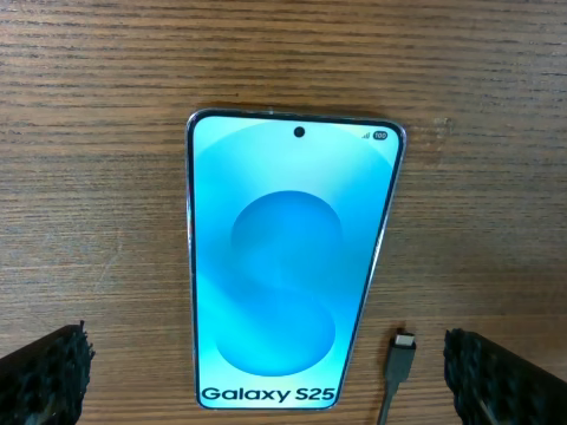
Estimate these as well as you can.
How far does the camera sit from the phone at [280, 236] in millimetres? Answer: 139mm
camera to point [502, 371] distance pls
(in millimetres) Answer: 78mm
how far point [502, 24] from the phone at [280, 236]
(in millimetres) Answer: 98mm
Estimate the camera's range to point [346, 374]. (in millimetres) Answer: 182mm
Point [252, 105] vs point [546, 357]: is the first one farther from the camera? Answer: no
